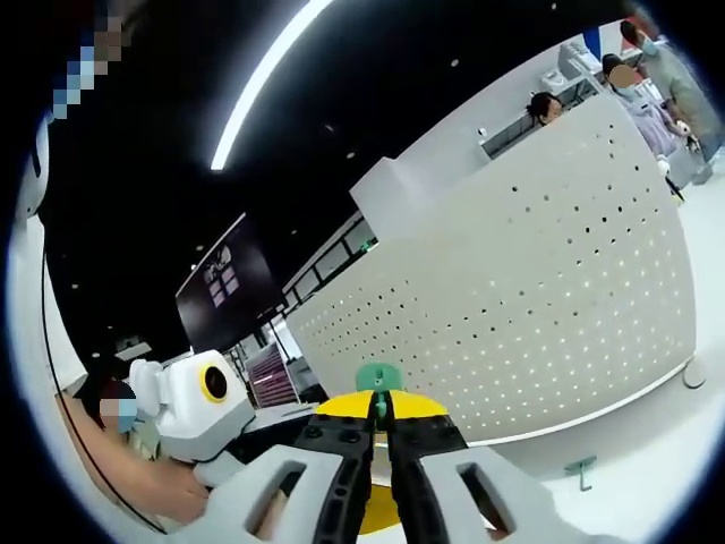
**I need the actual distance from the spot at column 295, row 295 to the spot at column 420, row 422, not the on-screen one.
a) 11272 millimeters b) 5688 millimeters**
b

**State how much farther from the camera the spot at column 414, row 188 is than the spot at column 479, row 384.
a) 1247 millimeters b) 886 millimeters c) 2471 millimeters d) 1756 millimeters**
c

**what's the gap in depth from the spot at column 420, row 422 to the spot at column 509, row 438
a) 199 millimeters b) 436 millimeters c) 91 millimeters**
a

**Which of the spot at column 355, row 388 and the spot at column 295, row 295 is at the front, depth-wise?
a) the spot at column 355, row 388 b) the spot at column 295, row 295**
a

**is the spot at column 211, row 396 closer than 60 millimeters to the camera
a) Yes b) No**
b

